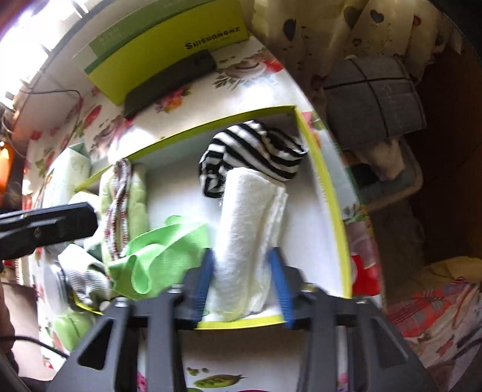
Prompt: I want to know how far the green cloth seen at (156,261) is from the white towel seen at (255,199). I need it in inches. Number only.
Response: 3.4

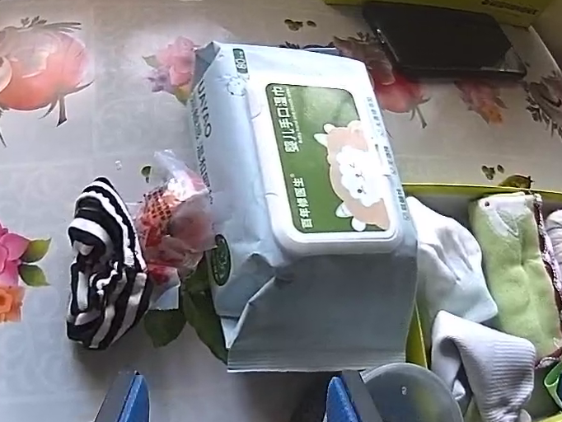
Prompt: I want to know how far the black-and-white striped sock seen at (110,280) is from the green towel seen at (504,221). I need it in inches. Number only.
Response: 9.3

